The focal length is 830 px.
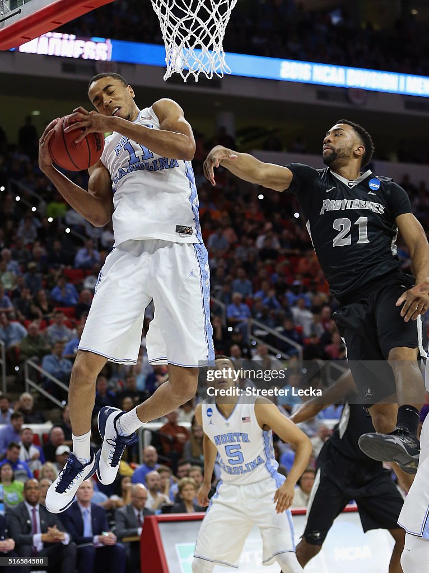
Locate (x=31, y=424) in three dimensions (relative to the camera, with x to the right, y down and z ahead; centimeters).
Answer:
(-217, 164, 983)

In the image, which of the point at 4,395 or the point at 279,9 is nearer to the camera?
the point at 4,395

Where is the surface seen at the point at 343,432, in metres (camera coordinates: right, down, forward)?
(0.98, 1.12, 6.32)

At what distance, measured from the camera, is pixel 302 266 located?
15.5 meters

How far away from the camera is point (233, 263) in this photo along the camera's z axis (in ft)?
47.9

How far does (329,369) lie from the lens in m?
12.6

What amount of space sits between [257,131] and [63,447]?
14.0m

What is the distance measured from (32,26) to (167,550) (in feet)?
15.2

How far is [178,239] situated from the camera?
15.0 ft

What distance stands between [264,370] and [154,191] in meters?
7.12

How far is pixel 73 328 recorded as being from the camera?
11.4 metres

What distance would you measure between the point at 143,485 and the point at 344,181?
4747 mm

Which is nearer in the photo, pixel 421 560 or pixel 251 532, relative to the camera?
pixel 421 560

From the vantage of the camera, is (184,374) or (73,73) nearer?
(184,374)

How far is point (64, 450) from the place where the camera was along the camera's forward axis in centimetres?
899

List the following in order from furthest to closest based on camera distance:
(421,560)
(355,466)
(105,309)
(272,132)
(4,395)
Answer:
(272,132) > (4,395) > (355,466) > (105,309) > (421,560)

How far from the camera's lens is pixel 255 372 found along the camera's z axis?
1114 cm

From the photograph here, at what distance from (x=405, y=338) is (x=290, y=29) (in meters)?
16.2

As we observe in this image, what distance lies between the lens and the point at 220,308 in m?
13.0

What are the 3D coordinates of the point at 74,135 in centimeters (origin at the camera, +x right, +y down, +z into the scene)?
(-74, -80, 440)

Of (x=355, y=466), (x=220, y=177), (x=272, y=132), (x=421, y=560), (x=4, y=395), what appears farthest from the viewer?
(x=272, y=132)

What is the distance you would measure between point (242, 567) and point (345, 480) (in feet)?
5.70

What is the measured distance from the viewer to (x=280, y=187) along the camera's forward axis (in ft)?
16.9
